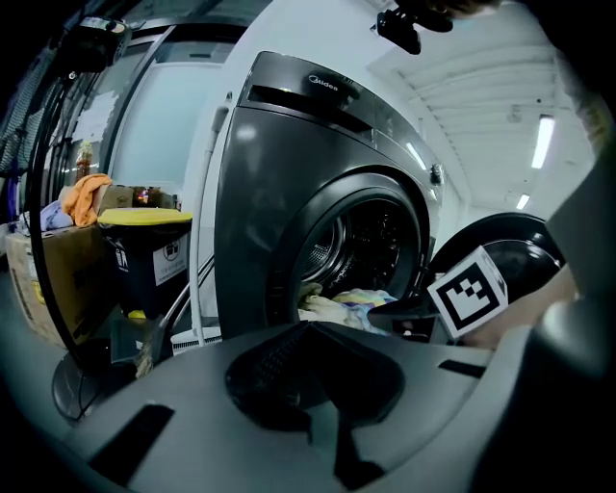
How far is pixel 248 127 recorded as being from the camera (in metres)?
0.13

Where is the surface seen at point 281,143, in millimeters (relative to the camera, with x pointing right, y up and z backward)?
(-30, 124, -147)

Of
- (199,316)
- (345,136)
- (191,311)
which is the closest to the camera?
(345,136)

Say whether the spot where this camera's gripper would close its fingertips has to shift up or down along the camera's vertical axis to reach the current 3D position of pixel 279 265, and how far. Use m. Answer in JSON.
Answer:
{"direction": "up", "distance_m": 0.032}

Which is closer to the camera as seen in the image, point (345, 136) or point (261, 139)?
point (261, 139)

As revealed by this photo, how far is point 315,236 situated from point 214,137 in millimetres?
392

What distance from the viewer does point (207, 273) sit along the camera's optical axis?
532 mm

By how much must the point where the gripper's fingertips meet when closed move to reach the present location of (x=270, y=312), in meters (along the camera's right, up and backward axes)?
(-0.063, -0.043, -0.098)

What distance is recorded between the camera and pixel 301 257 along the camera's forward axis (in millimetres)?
205

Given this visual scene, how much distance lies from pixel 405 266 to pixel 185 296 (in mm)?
794

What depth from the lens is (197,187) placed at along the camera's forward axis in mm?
314

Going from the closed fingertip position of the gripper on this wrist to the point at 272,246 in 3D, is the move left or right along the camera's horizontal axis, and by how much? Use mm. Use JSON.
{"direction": "left", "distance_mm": 50}

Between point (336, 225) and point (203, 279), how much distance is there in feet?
2.23

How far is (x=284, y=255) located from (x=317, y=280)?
2.009 feet

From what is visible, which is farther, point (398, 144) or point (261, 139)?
point (398, 144)

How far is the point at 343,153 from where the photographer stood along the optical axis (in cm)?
17.5

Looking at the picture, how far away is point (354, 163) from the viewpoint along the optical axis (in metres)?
0.18

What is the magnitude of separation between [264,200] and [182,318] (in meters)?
0.66

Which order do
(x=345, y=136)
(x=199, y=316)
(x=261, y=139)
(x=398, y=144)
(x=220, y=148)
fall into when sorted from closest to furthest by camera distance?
(x=261, y=139) → (x=345, y=136) → (x=398, y=144) → (x=199, y=316) → (x=220, y=148)

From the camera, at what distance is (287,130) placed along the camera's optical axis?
0.14 m

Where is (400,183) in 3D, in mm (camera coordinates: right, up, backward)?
(192, 135, -252)

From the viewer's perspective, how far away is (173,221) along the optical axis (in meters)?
0.49

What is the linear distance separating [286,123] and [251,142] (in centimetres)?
4.9

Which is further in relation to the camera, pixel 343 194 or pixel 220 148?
pixel 220 148

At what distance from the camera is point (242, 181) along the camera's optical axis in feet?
0.48

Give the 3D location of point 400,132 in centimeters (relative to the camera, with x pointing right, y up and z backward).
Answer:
(18.2, 22.7, -20.6)

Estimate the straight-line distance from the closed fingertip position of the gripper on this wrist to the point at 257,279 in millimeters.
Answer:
102
